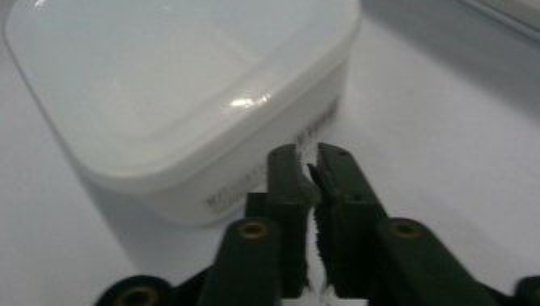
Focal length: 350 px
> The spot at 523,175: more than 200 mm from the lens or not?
no
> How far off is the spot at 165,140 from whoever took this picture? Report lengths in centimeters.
10.2 cm
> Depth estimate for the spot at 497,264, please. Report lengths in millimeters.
134 mm
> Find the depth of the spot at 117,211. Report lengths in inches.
6.7 in
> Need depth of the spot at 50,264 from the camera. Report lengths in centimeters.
16.2 cm
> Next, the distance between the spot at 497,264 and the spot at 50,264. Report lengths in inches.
7.5 in
